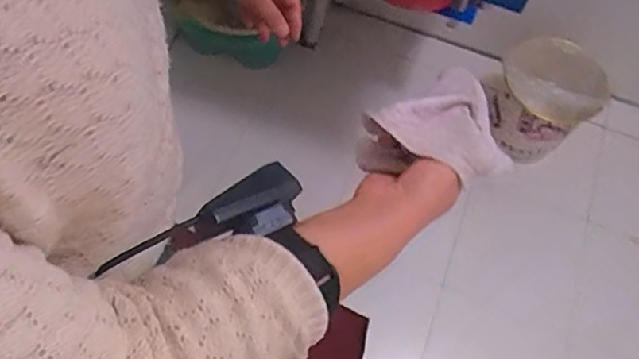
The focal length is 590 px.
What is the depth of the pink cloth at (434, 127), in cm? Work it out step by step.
Edges: (358, 166), (488, 113)
Actual span ≈ 10.7 cm
Span in pixels = √((488 - 358)² + (166 - 113)²) = 140 px
Distance from the camera = focal length · actual span / span in pixels = 590 · 10.7 / 140 = 45.1 cm
